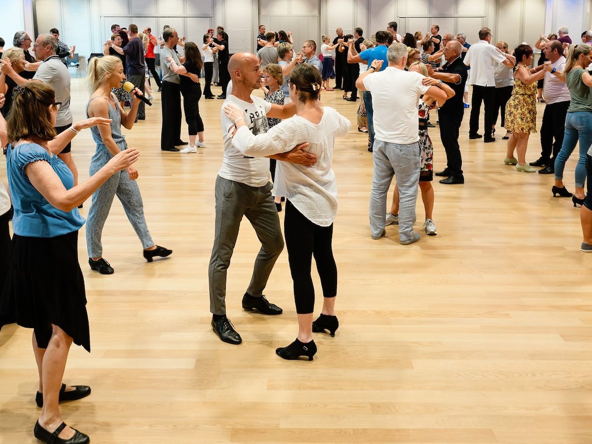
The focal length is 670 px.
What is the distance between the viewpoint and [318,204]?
10.8 ft

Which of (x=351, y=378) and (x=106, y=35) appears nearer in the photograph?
(x=351, y=378)

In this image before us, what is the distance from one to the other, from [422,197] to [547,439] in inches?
124

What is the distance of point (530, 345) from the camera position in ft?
12.6

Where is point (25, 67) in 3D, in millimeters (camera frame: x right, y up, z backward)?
(-2844, 1627, -6779)

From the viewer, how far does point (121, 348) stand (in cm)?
372

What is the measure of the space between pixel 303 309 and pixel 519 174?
5.35 meters

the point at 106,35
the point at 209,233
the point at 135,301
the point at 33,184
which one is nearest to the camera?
the point at 33,184

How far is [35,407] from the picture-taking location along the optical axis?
3190 millimetres

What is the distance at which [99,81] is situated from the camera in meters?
4.22

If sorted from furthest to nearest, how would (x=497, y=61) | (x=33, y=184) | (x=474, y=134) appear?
(x=474, y=134) > (x=497, y=61) > (x=33, y=184)

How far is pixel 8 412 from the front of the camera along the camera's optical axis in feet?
10.3

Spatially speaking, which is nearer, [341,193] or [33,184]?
[33,184]

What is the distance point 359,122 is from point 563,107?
400 cm

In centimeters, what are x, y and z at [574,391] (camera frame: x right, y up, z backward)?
(133, -80, -339)

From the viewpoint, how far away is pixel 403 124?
5.08 metres

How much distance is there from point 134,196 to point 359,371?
216 cm

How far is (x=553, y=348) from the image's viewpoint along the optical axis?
12.5 ft

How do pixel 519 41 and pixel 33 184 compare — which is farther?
pixel 519 41

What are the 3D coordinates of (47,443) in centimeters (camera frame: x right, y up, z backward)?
(-105, -93, -290)

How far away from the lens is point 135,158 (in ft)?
8.68

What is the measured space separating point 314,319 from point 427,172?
2.18 m

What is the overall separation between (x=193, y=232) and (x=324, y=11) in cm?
1810
